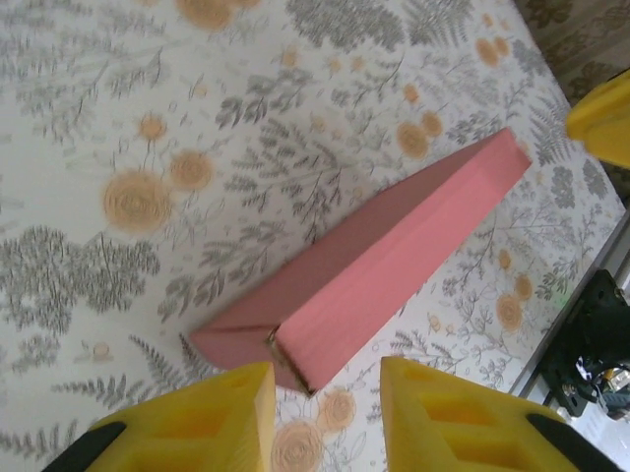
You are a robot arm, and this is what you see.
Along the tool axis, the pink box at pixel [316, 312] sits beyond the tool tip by 4.4 cm.
